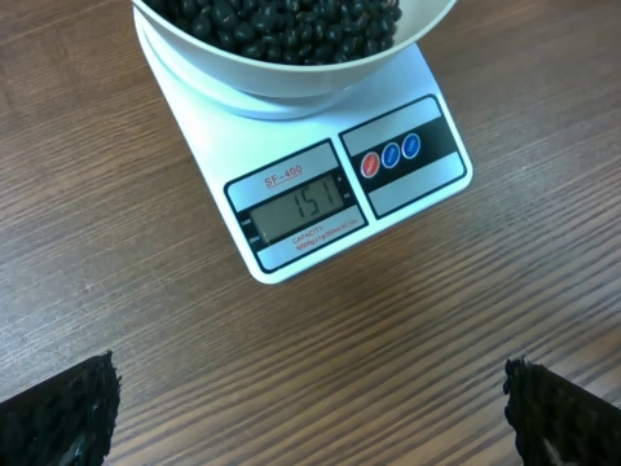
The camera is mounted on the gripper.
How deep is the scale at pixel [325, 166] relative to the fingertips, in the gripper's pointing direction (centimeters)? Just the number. 16.5
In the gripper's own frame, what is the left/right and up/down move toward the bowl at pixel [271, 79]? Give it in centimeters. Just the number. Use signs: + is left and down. [+2.0, -5.4]
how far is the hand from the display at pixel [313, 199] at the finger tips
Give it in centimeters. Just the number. 15.6
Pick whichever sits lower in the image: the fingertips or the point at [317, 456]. the point at [317, 456]
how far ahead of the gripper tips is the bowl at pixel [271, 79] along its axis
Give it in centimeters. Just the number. 10.8
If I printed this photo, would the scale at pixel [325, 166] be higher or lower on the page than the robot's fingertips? higher
